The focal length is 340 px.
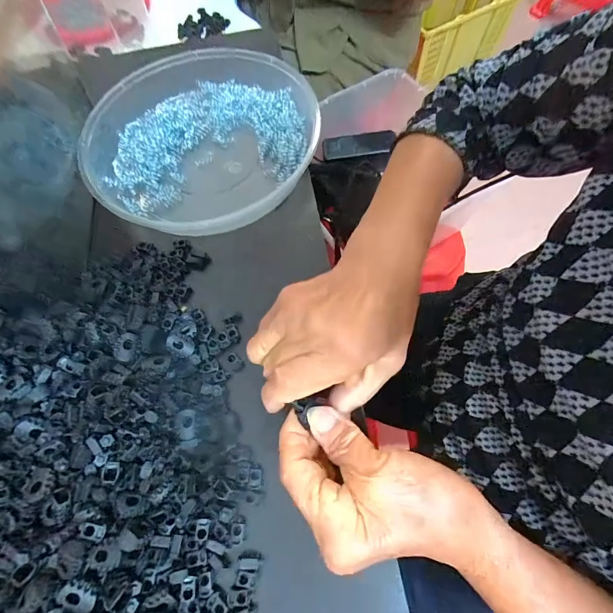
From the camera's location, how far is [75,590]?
0.20 meters

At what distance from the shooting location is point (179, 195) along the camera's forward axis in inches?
13.67

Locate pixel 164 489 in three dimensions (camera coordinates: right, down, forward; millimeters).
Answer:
(-94, 121, 227)

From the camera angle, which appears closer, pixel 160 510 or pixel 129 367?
pixel 160 510

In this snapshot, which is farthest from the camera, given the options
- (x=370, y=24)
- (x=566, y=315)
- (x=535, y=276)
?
(x=370, y=24)

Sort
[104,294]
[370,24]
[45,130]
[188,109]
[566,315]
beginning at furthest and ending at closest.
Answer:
[370,24] > [188,109] > [45,130] > [104,294] > [566,315]

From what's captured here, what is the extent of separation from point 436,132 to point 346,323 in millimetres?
181

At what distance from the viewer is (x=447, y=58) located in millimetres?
1352

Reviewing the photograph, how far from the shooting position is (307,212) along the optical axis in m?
0.35

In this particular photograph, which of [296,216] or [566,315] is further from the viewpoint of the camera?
[296,216]

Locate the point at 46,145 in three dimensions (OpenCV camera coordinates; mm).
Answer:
(-253, -156, 334)

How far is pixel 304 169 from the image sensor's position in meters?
0.34

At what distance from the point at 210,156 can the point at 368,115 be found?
38.6cm

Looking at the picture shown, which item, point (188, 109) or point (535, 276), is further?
point (188, 109)

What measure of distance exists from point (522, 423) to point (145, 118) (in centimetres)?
46.6

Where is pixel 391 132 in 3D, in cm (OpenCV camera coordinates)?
(15.8, -32.5, 64.2)

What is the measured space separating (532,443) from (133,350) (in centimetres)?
29.8

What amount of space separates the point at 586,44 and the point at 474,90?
7.2 centimetres

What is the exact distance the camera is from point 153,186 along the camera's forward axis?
350 millimetres

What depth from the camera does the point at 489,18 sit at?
1.31 meters

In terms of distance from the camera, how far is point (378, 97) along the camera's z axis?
0.61 m

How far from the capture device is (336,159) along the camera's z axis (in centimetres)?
60.7

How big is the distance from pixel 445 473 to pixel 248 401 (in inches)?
6.05
